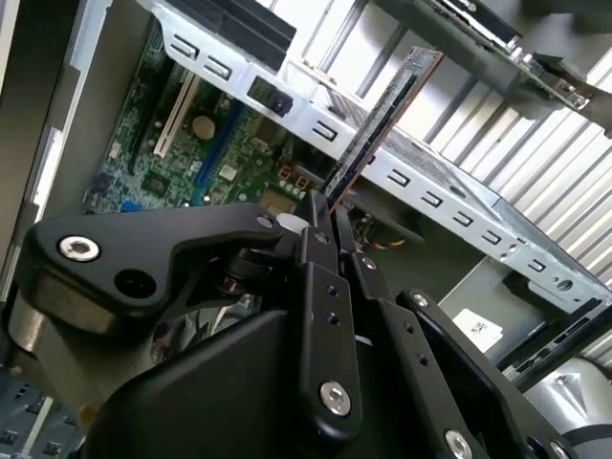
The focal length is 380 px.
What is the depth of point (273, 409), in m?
0.06
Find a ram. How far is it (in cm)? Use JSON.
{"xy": [377, 120], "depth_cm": 14.1}
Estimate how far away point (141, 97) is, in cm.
31.7
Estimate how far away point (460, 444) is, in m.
0.06
